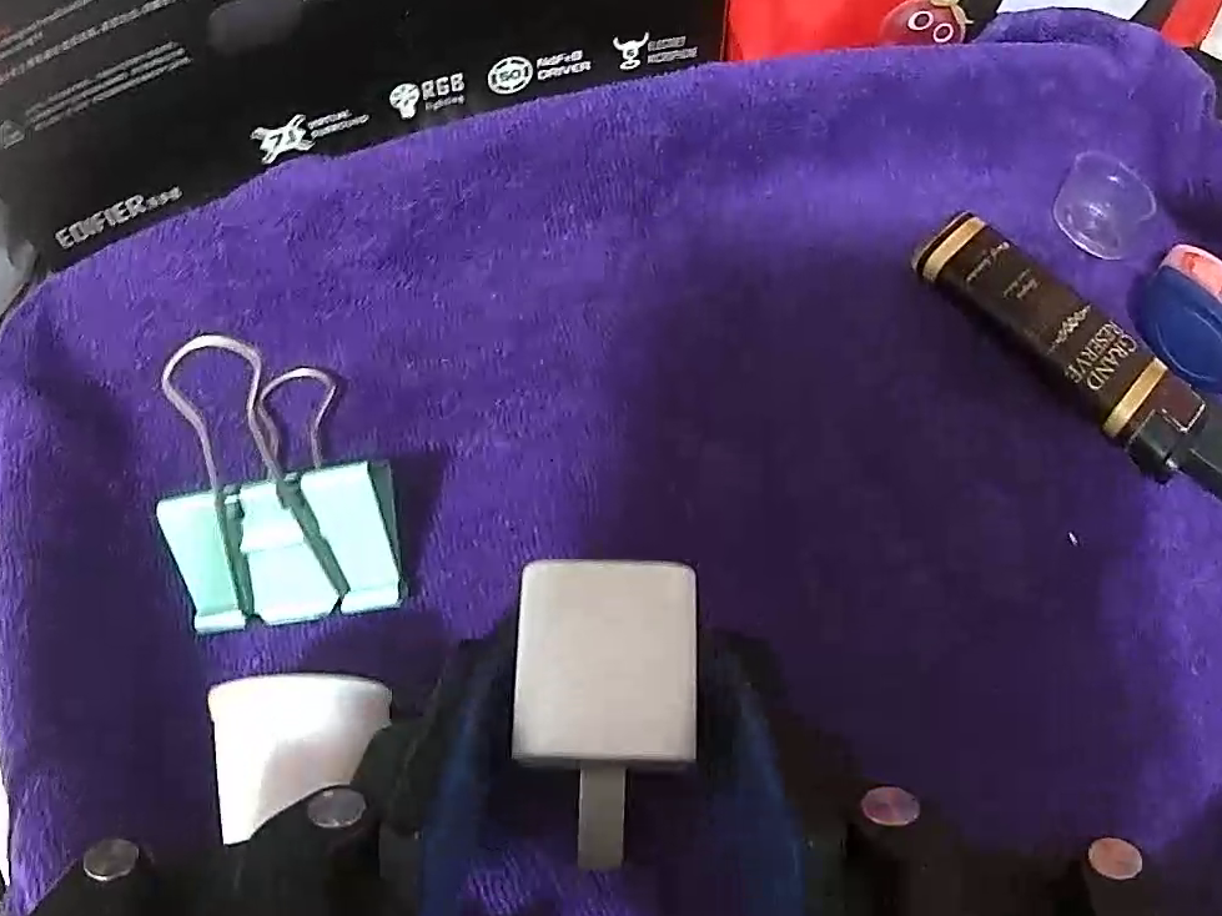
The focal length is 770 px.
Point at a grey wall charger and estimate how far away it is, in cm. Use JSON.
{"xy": [606, 675], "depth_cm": 10.3}
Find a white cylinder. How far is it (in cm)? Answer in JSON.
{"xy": [287, 744], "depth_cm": 9.7}
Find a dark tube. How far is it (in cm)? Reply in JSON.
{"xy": [1142, 399], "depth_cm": 13.6}
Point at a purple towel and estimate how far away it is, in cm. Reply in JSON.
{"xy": [687, 350], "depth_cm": 15.8}
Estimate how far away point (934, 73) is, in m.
0.166
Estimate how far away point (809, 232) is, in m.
0.173
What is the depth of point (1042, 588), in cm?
13.3
